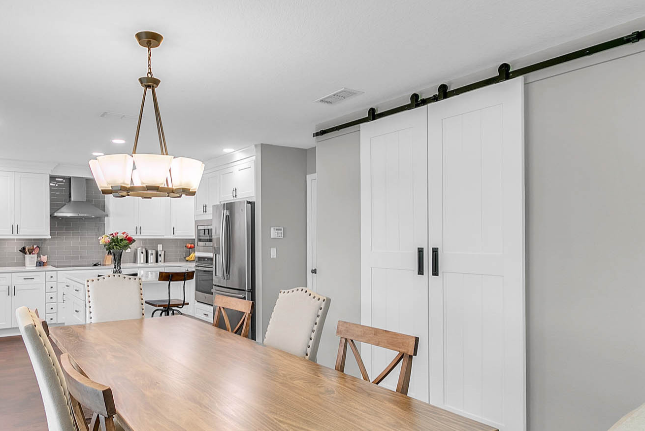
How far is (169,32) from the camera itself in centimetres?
242

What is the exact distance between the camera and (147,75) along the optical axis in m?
2.74

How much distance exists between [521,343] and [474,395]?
0.52 meters

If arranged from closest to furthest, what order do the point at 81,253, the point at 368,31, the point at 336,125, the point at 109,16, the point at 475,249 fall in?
1. the point at 109,16
2. the point at 368,31
3. the point at 475,249
4. the point at 336,125
5. the point at 81,253

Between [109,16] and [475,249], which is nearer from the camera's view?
[109,16]

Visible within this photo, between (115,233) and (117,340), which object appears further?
(115,233)

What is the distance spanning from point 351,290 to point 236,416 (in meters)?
2.78

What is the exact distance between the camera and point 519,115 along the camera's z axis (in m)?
3.01

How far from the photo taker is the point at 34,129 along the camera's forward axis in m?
4.27

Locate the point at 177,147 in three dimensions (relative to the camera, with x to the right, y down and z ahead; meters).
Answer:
(-1.72, -0.79, 5.29)

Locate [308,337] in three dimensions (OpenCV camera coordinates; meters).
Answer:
(-0.08, 0.64, 2.40)

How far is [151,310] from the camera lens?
466 centimetres

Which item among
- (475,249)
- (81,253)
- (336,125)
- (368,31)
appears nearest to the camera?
(368,31)

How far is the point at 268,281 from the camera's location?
17.2 feet

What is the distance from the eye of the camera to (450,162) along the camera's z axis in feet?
11.0

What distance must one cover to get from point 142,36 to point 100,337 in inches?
66.3

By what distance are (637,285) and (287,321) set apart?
1785 mm

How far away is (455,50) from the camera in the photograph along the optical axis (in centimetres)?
291

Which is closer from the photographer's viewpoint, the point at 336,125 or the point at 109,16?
the point at 109,16

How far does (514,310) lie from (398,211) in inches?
44.0

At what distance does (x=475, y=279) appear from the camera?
317 centimetres

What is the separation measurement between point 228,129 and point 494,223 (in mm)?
2657

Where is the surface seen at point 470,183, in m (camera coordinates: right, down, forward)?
(0.95, -0.20, 3.23)
